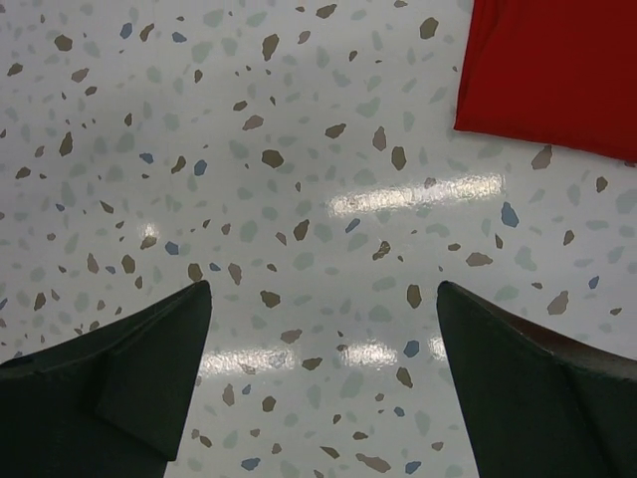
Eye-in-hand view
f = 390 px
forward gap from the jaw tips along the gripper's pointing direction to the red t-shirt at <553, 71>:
21 cm
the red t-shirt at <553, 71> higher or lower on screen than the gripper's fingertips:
higher
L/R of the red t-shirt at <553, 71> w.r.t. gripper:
right
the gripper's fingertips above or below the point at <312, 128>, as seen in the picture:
below
